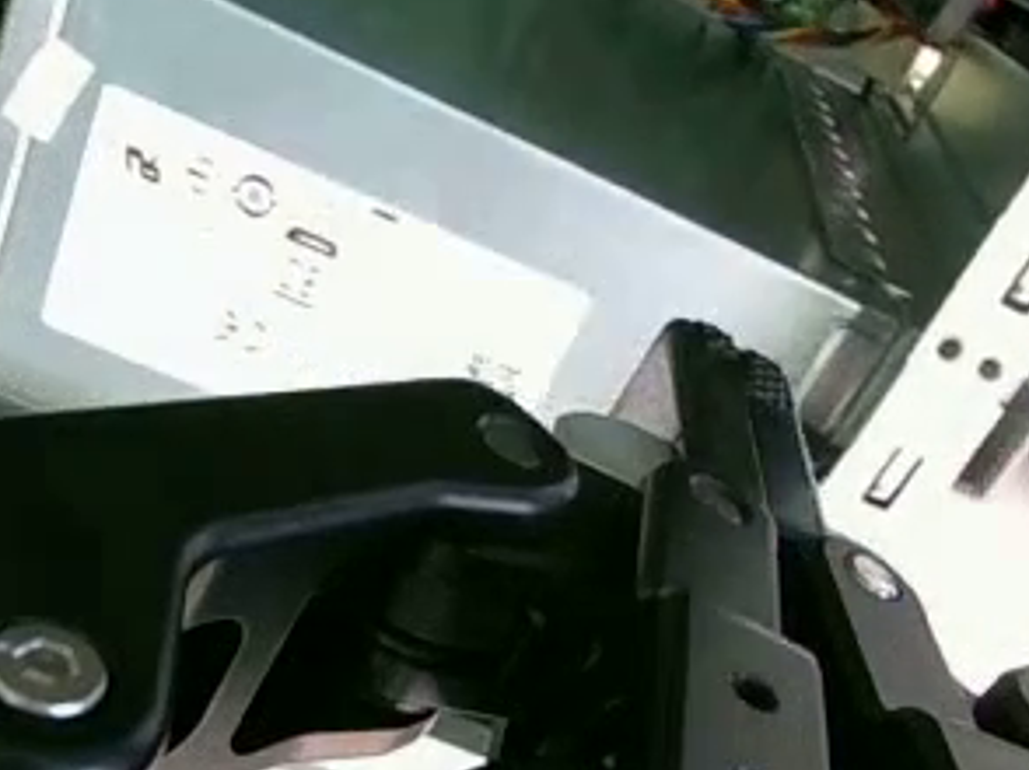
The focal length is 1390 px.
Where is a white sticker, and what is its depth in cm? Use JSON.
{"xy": [222, 267], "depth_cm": 21.5}
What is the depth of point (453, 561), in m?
0.108
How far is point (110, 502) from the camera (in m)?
0.088
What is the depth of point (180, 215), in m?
0.210
